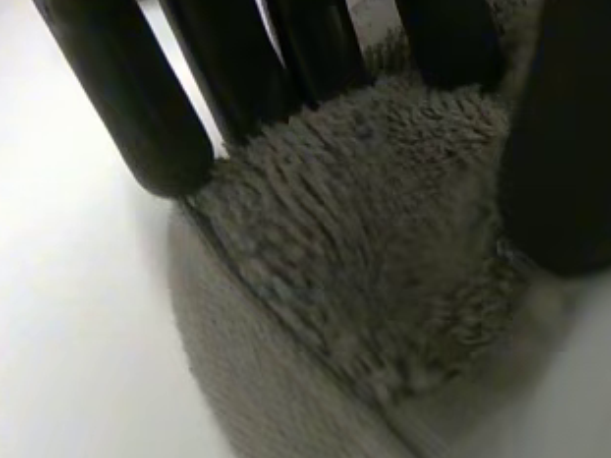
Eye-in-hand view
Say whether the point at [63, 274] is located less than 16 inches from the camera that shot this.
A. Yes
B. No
A.
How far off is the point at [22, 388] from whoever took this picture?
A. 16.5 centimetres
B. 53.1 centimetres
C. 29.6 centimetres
A.
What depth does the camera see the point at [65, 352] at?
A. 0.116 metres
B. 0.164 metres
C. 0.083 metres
B.
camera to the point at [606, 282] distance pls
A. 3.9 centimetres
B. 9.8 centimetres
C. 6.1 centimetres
B.
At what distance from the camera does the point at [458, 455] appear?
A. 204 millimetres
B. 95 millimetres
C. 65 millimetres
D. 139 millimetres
B.
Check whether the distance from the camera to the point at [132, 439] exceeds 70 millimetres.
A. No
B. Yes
B.
